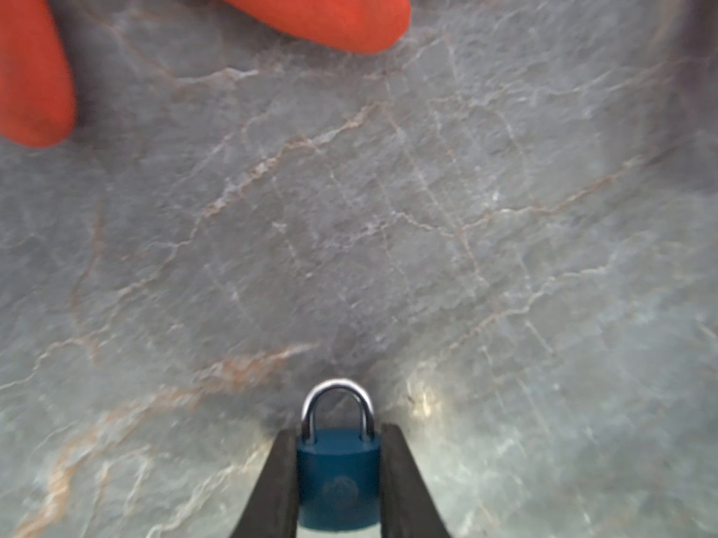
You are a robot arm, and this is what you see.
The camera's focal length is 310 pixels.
> Does the gap between the lens and the surface at x=403, y=165 exceed 40 millimetres?
Yes.
> Depth estimate for the surface at x=311, y=213, please.
About 95 millimetres from the camera.
> For the surface at x=598, y=213 and the surface at x=337, y=24, whose distance to the camera is larger?
The surface at x=598, y=213, by depth.
> distance camera the surface at x=448, y=335
That's 104 millimetres.
> depth from camera for the surface at x=625, y=223
105 millimetres from the camera.
> How far does the surface at x=617, y=206 lie from the point of view of this shot?
104 millimetres from the camera.
